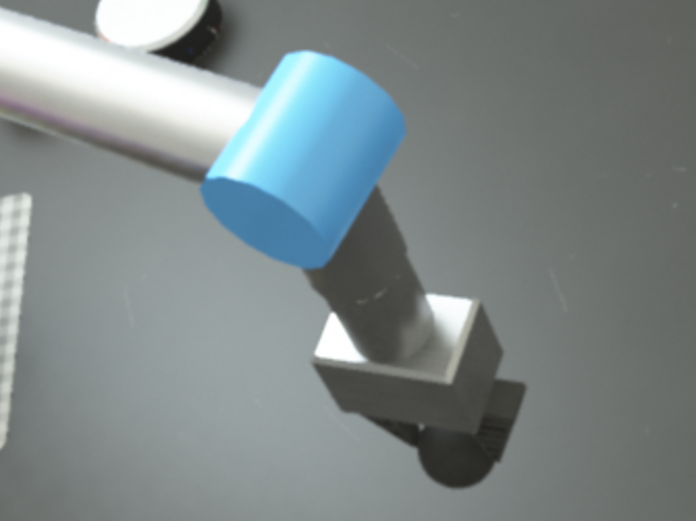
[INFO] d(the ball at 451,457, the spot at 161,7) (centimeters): 47.4
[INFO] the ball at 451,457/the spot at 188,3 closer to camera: ball at 451,457
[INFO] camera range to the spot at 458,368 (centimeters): 76.8
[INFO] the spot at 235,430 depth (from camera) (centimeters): 102.8
